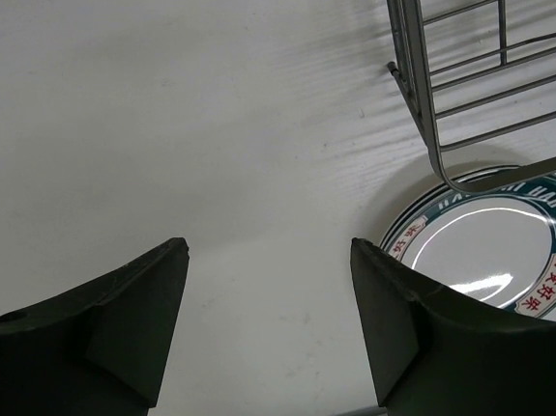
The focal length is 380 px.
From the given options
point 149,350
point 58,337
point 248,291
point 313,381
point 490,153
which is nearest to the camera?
point 58,337

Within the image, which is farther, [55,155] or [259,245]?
[259,245]

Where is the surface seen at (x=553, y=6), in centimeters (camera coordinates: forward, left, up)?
(23.6, -17.5, 12.8)

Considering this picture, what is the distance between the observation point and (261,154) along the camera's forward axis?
27.0 cm

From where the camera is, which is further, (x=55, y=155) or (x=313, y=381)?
(x=313, y=381)

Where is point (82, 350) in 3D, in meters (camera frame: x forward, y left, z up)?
(0.073, 0.038, -0.028)

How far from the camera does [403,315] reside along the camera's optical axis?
0.084 m

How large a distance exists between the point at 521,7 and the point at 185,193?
10.05 inches

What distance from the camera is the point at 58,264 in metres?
0.303

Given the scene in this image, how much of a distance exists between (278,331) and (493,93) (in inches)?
10.52

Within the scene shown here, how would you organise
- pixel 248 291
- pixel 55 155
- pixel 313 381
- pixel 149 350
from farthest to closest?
pixel 313 381 → pixel 248 291 → pixel 55 155 → pixel 149 350

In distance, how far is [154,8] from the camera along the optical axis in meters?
0.220

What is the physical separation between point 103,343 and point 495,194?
0.290 m

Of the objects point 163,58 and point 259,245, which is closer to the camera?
point 163,58

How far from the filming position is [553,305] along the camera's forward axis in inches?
13.22

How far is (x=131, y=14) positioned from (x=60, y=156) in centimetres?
10.8

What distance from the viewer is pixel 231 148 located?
266 millimetres

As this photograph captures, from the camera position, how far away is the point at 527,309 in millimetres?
345

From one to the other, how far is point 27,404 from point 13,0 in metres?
0.239

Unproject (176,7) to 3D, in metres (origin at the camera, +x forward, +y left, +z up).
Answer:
(0.221, 0.060, 0.118)

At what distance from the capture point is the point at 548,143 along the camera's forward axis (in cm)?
28.3

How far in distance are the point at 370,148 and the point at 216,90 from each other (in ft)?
0.381

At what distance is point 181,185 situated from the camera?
0.909ft
